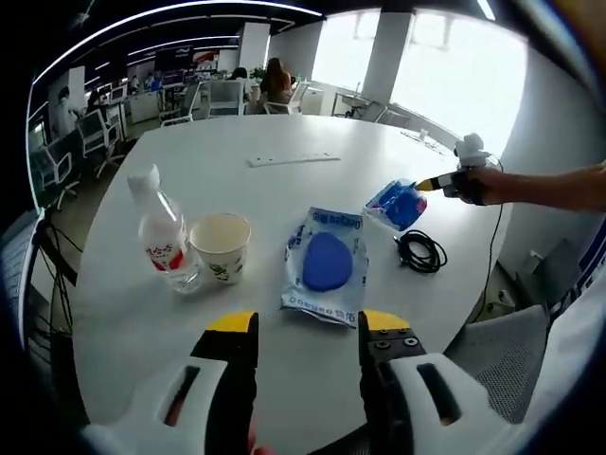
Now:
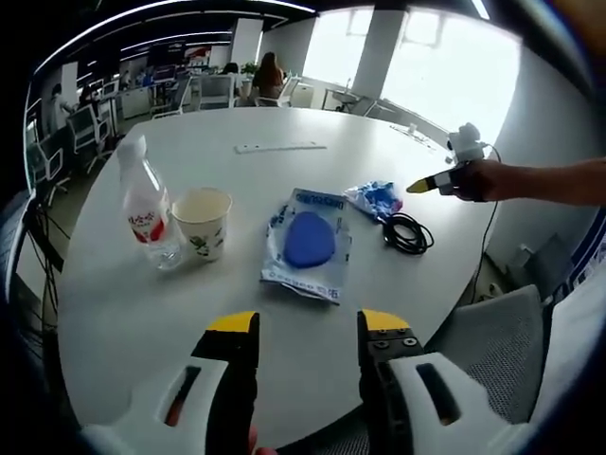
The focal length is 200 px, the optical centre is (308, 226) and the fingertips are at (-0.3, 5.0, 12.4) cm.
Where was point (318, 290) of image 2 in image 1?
[337, 315]
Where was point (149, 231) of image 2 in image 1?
[167, 261]
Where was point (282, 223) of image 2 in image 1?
[300, 244]
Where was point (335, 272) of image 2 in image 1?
[353, 295]
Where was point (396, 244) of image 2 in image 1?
[411, 263]
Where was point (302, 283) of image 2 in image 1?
[321, 308]
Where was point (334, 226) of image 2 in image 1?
[351, 247]
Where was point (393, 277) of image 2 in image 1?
[408, 296]
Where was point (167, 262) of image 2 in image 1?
[186, 286]
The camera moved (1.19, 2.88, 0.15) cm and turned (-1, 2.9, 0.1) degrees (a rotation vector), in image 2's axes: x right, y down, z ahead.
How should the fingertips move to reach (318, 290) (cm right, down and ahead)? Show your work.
Same point in image 1: (337, 315)
Lens distortion: too large to triangulate
Estimated depth: about 22.9 cm
Right of the camera: about 1.2 cm
Down from the camera: about 7.7 cm
From the fingertips = (right, down, depth) - fingertips = (1.2, 7.7, 22.9) - (-0.3, 5.0, 12.4) = (1.5, 2.7, 10.5) cm
Between the fingers? no
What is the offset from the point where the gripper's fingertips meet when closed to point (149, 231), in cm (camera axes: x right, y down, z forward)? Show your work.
Same point in image 1: (167, 261)
Lens distortion: too large to triangulate
Estimated depth: about 16.1 cm
Right of the camera: about -16.8 cm
Down from the camera: about 0.6 cm
From the fingertips = (right, down, depth) - fingertips = (-16.8, 0.6, 16.1) - (-0.3, 5.0, 12.4) = (-16.5, -4.4, 3.7) cm
Between the fingers? no
